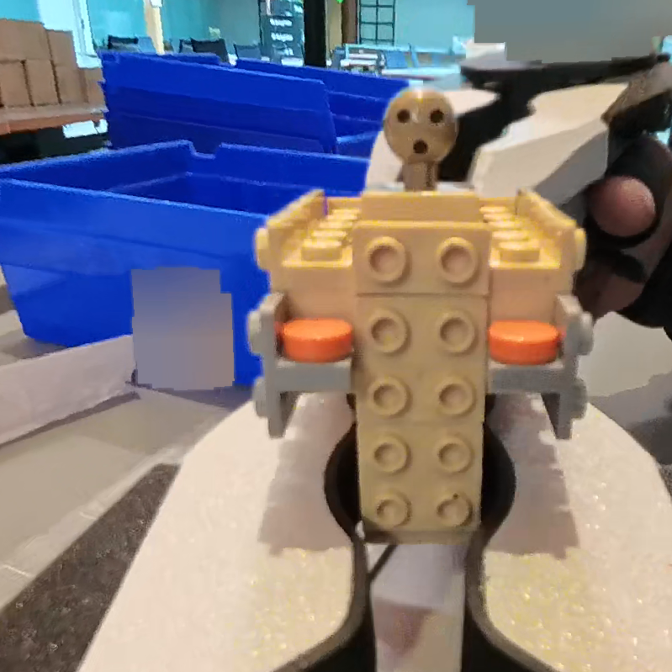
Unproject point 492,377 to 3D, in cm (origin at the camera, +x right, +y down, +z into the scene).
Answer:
(1.9, 0.5, 7.6)

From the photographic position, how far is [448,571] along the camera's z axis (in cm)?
25.0

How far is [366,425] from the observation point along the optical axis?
0.08 meters

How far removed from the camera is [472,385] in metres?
0.08

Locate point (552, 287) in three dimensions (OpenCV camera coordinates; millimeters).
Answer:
(26, -5, 77)

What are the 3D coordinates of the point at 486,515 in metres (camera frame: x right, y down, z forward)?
(0.024, 0.028, 0.100)

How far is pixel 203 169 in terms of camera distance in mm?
594

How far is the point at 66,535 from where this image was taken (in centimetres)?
27.2

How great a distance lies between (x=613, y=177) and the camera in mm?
224

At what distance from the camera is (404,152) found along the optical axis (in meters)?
0.10

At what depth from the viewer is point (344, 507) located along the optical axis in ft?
0.33

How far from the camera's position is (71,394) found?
36.9 centimetres
